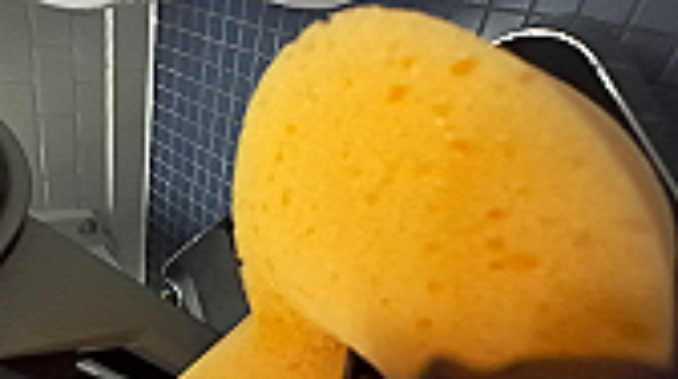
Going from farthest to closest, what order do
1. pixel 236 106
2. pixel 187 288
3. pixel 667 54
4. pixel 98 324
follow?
pixel 236 106, pixel 187 288, pixel 667 54, pixel 98 324

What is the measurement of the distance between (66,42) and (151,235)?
57.6 cm

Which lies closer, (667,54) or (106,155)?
(667,54)

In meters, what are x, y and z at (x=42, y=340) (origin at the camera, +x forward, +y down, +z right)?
(0.201, 0.085, -0.165)

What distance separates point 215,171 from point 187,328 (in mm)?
642

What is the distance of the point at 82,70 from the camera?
818 millimetres

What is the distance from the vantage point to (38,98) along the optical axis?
30.57 inches

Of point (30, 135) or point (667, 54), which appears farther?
point (30, 135)

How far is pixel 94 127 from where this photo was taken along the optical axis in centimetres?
89.0

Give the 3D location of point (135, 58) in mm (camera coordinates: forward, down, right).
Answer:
(885, -339, -490)

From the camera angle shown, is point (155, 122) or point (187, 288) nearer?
point (187, 288)

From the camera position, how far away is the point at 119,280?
242 millimetres

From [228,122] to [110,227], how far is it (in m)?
0.547

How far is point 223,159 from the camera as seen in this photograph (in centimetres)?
83.6

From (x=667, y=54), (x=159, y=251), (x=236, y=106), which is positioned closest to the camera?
(x=667, y=54)

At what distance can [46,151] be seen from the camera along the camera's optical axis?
83.1cm

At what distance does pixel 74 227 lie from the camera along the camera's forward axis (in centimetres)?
92.8

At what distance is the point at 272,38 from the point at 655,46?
57.4 centimetres

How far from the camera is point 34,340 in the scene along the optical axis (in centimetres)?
19.8

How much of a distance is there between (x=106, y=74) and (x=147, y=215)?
1.433 ft

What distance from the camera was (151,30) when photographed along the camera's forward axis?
0.880 metres

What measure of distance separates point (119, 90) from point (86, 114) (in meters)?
0.097

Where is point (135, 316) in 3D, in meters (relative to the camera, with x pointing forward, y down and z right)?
(0.237, 0.084, -0.131)
